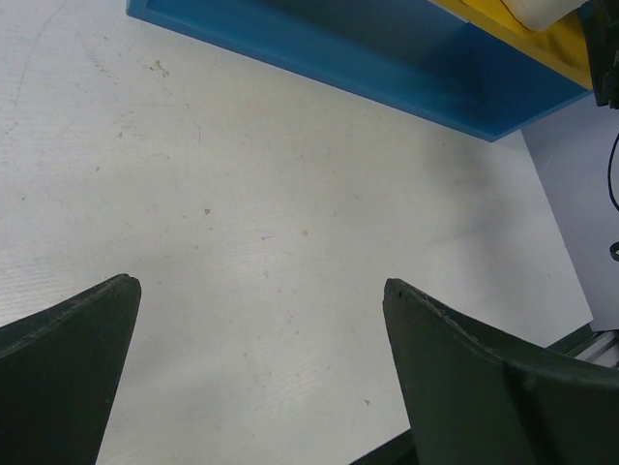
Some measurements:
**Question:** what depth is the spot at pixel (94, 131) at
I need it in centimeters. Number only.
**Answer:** 29.1

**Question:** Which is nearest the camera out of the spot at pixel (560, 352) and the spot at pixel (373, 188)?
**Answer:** spot at pixel (373, 188)

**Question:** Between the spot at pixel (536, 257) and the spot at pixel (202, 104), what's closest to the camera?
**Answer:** spot at pixel (202, 104)

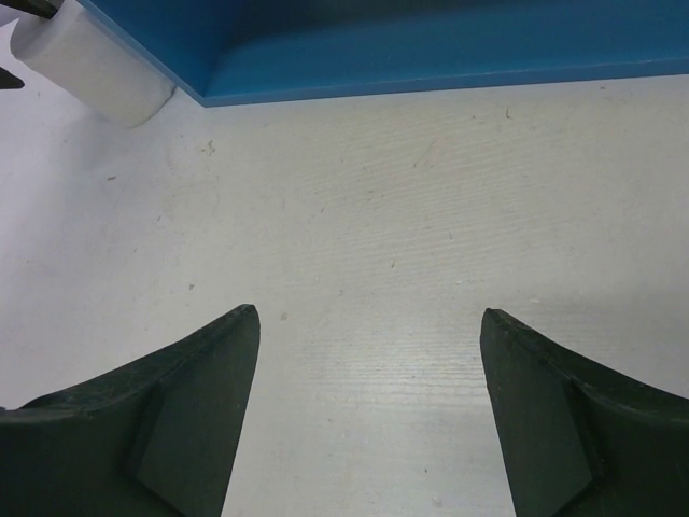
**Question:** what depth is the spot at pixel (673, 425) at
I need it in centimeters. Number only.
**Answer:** 5.1

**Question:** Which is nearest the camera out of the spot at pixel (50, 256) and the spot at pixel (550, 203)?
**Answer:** spot at pixel (550, 203)

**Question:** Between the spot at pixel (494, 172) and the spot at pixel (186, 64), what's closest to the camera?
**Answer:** spot at pixel (494, 172)

